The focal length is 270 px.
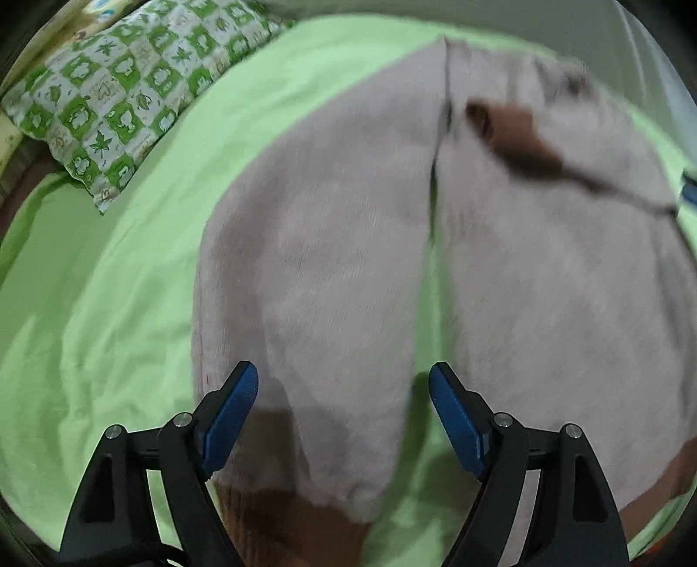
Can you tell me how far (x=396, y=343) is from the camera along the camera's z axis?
0.416ft

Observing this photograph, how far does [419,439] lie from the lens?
0.381 ft

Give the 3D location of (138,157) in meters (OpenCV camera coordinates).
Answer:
(-0.225, -0.145, 0.201)

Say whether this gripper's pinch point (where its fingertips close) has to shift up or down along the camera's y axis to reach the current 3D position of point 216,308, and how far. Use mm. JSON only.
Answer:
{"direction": "up", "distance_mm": 26}

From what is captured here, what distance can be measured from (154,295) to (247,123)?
0.17m

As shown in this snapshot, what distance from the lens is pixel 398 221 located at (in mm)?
142

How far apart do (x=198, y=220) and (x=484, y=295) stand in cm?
19.4

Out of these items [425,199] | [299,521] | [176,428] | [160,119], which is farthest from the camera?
[160,119]

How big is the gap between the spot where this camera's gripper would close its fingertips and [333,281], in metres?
0.04

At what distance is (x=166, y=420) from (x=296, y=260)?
0.427 feet

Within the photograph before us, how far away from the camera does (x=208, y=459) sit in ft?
0.20

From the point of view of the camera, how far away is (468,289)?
0.13 m

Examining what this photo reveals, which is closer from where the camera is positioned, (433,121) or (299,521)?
(299,521)

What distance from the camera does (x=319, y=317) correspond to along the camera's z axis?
0.423ft

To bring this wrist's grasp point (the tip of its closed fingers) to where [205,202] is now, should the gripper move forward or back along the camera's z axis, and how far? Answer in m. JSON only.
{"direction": "forward", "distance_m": 0.047}

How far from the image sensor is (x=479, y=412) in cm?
7.8

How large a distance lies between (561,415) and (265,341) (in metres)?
0.16

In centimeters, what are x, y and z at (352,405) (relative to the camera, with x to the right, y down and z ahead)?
(0.3, 5.4, 11.8)

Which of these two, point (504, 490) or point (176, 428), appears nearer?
point (504, 490)

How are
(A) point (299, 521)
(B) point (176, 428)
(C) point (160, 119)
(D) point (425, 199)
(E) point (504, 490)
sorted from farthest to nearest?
1. (C) point (160, 119)
2. (D) point (425, 199)
3. (A) point (299, 521)
4. (B) point (176, 428)
5. (E) point (504, 490)

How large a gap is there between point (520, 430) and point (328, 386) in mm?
85

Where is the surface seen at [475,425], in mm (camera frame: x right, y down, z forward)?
(42, 43, 72)

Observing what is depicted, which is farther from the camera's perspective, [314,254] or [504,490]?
[314,254]

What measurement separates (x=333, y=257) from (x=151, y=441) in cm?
11.6

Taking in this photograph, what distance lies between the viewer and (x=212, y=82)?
228 mm

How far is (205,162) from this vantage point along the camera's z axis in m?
0.19

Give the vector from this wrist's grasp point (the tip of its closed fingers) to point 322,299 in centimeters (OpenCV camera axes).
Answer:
(-1.1, -3.0, 0.1)
